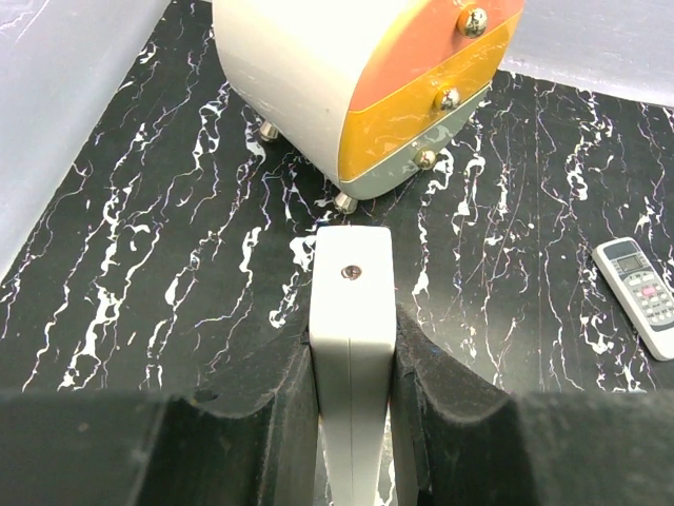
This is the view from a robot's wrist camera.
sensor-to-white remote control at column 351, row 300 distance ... 0.107 meters
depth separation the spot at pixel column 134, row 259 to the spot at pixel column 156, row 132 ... 0.074 meters
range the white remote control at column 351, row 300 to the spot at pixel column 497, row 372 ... 0.364 meters
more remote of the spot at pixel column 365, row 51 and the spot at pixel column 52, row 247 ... the spot at pixel column 52, row 247
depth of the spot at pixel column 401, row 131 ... 0.393 meters
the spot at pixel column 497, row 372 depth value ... 0.422 meters
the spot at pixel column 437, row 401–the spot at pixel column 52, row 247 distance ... 0.474 meters
